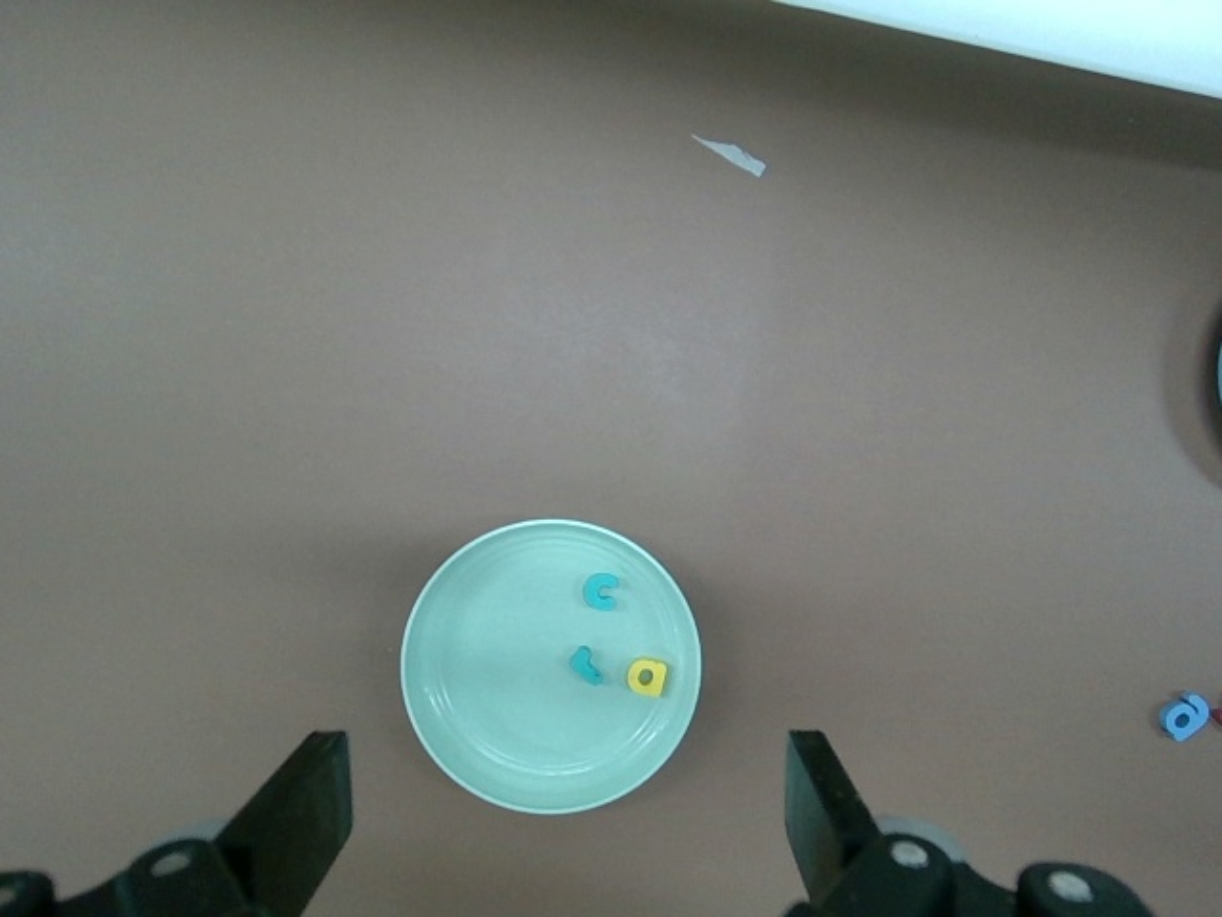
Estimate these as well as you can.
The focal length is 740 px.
From this photo, how wide is the plate seen at (510,635)? Round it. Spell it out. eight inches
